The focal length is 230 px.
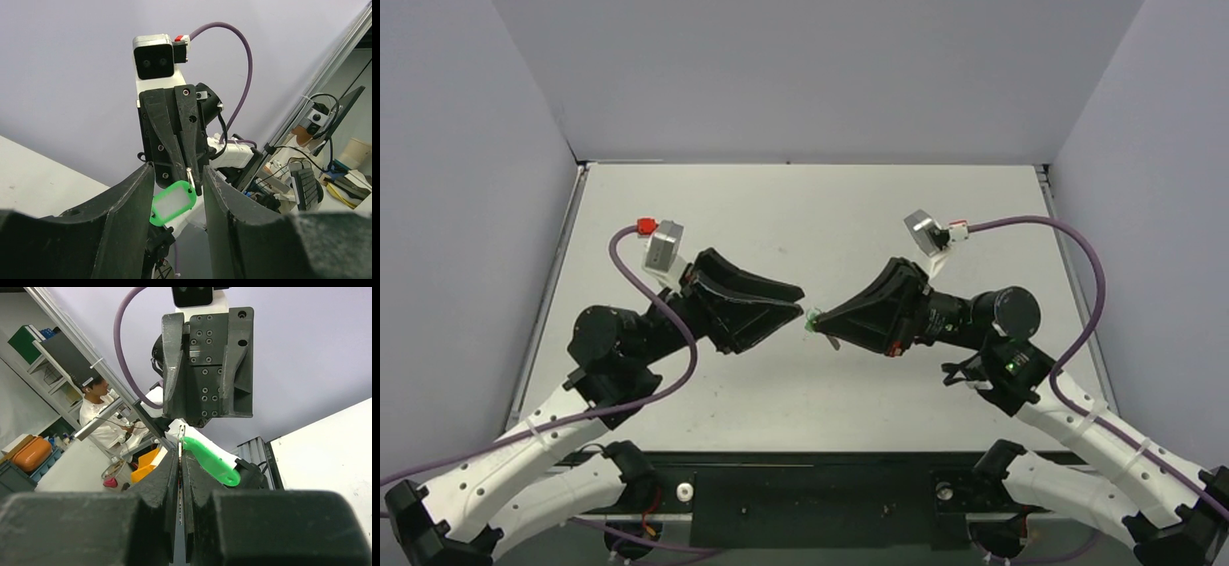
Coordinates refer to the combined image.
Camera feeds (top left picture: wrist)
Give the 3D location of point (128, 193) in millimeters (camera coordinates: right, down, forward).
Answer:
(-23, 21, 94)

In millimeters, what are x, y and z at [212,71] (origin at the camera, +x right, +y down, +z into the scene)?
(87, -223, 720)

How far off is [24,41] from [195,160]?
2.511 ft

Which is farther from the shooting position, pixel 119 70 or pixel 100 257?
pixel 119 70

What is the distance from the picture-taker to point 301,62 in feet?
2.331

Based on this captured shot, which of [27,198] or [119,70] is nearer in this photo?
[27,198]

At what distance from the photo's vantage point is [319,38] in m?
0.688

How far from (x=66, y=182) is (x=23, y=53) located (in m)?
0.419

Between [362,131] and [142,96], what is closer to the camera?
[142,96]

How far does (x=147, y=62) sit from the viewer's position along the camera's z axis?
244 mm

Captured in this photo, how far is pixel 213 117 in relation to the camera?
0.337 meters

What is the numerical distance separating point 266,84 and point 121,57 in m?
0.465

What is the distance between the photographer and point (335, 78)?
12.002 ft

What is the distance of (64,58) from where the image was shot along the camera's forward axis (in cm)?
70.0

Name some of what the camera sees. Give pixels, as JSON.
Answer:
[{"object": "keyring", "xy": [190, 174]}]

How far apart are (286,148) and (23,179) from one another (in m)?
0.840

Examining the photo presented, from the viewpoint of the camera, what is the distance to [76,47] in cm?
69.0

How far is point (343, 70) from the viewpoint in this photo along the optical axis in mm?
3603
